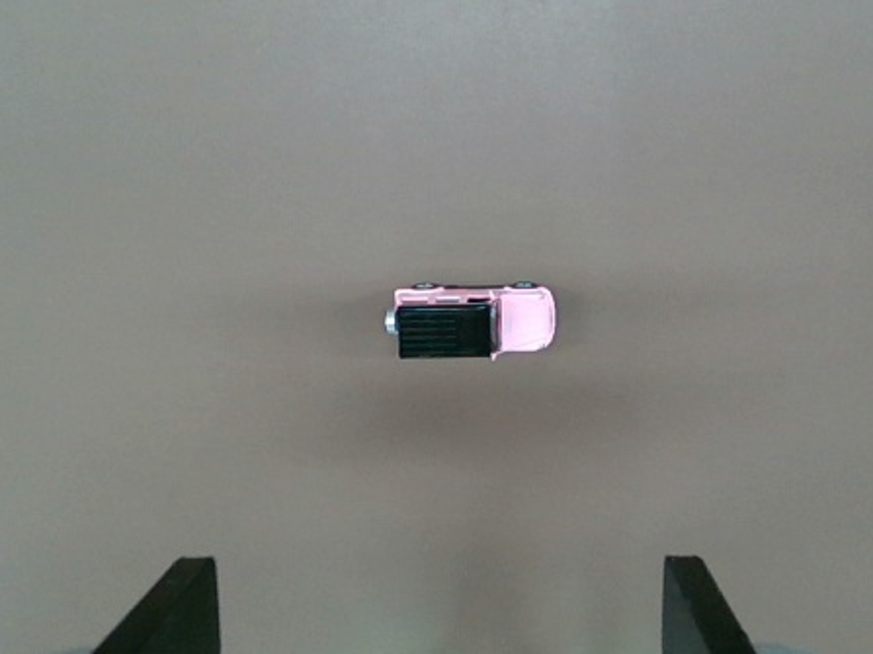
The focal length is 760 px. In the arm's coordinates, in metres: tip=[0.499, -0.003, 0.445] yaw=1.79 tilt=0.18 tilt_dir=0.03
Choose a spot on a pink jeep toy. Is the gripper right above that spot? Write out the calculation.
Pink jeep toy: pixel (438, 319)
Spot straight below the gripper: (495, 217)
Offset right in the picture: about -0.043 m
Offset up in the picture: about -0.067 m
Picture right, in the arm's axes = (cos(yaw), sin(yaw)) = (cos(1.79), sin(1.79)) = (-0.217, 0.976)
Picture up, in the arm's axes = (-sin(yaw), cos(yaw)) = (-0.976, -0.217)
Move = offset right * picture right + offset up * picture up = -0.043 * (-0.217, 0.976) + (-0.067) * (-0.976, -0.217) = (0.075, -0.027) m
New position = tip + move = (0.499, -0.003) + (0.075, -0.027) = (0.574, -0.030) m
Length of the move = sqrt(0.075^2 + (-0.027)^2) = 0.080 m
Lined up (within 0.02 m)? 0.080 >= 0.02, so no
